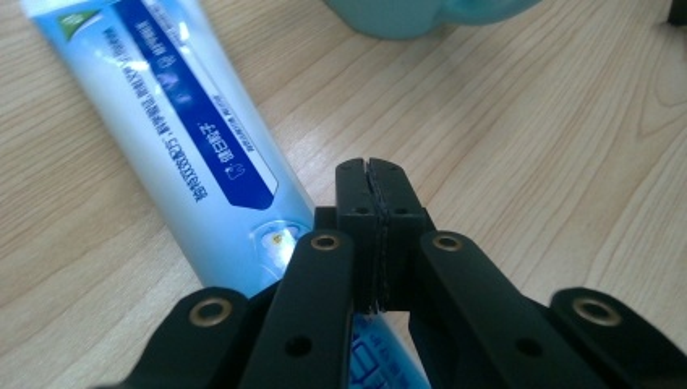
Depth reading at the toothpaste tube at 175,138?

10.2cm

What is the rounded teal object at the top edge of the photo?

It looks like a mug, only partly in view.

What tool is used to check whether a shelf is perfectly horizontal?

A spirit level

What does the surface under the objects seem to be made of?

Light wood or wood-look laminate

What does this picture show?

A black gripper with closed jaws is above a wood-grain surface, with a blue and white tube lying under it and part of a teal mug at the top.

